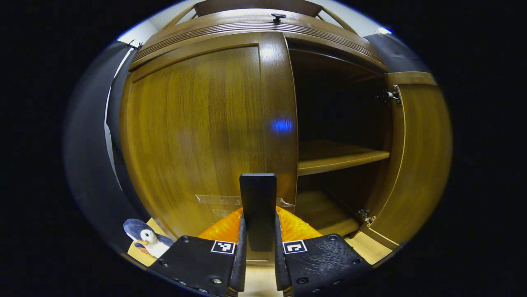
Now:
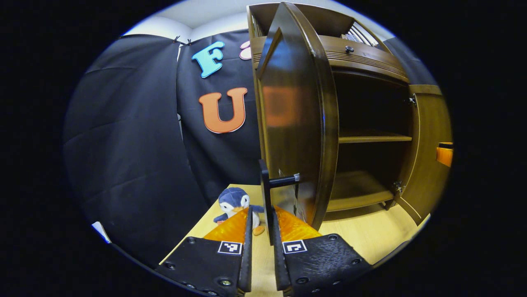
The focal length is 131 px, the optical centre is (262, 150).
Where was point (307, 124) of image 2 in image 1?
moved
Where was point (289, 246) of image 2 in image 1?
on the gripper
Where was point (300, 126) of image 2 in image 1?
moved
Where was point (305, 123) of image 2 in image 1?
moved
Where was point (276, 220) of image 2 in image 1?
on the gripper
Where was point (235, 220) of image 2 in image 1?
on the gripper
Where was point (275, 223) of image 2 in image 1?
on the gripper
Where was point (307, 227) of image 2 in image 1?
on the gripper
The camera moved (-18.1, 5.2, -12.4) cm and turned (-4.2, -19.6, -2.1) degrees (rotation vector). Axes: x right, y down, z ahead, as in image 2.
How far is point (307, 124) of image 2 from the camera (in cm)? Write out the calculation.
Match in image 1: it moved, so can't triangulate
Depth by eye ≈ 11.2 cm
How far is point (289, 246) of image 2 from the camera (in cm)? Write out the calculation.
Match in image 1: it moves with the camera, so can't triangulate
Depth by eye ≈ 6.0 cm
